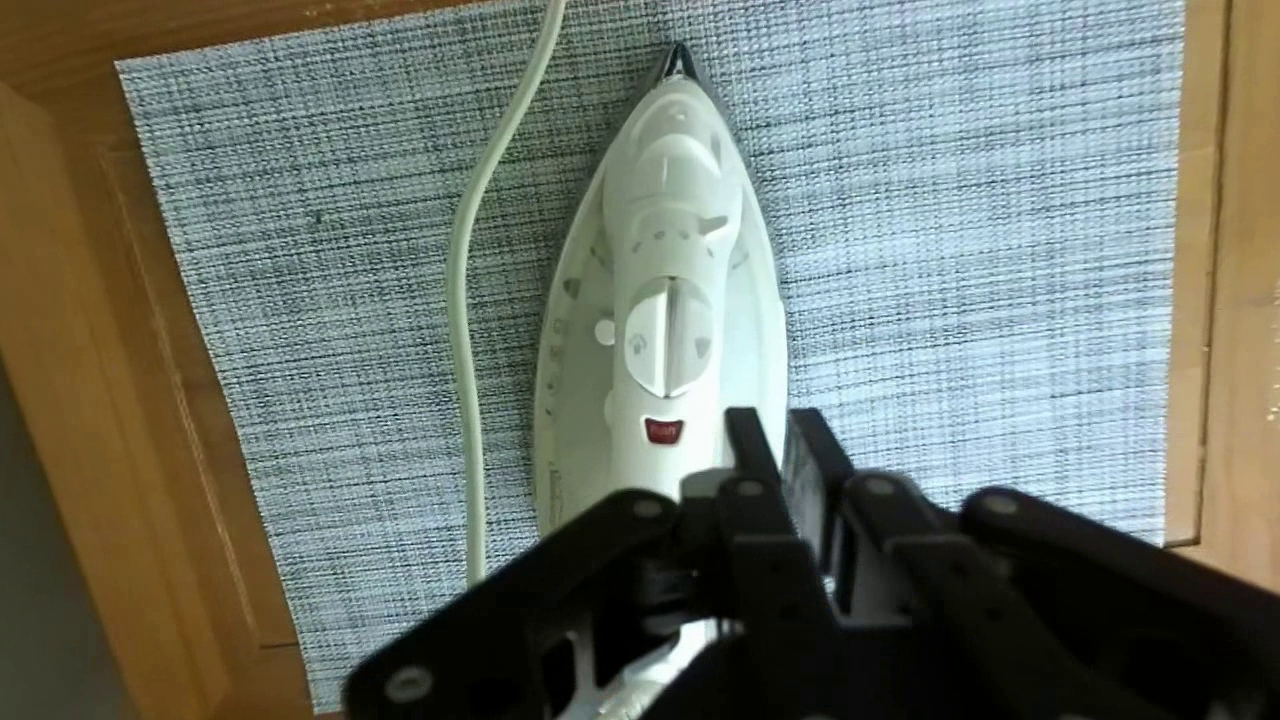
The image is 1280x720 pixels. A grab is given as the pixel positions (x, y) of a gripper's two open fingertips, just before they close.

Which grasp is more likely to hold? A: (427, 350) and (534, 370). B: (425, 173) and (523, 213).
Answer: B

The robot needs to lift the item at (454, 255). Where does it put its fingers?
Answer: [[412, 274], [503, 282]]

